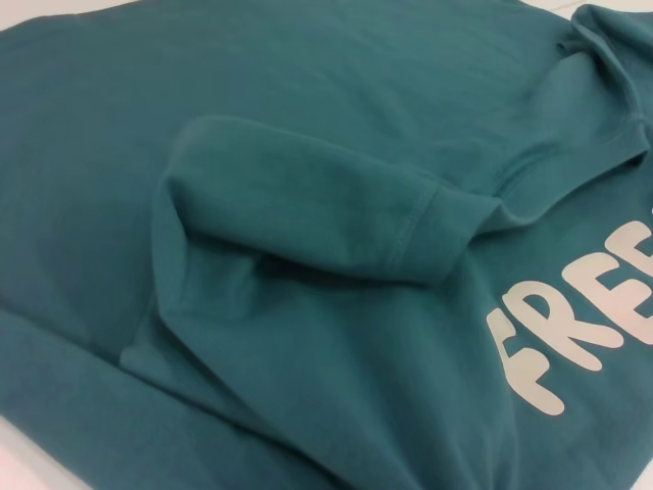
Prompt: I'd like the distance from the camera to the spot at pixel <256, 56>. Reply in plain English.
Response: In camera coordinates, the spot at pixel <256, 56> has a depth of 0.435 meters.

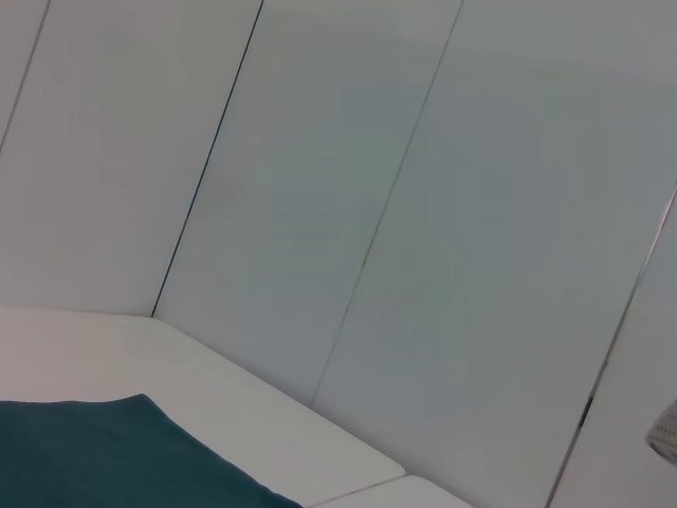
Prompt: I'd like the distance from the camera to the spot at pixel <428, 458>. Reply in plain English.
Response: In camera coordinates, the spot at pixel <428, 458> has a depth of 0.925 meters.

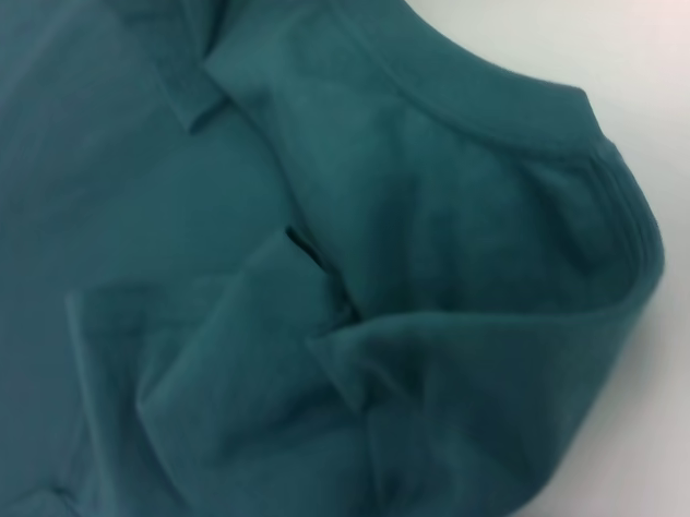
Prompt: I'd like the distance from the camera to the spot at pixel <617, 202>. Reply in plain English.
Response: In camera coordinates, the spot at pixel <617, 202> has a depth of 0.214 meters.

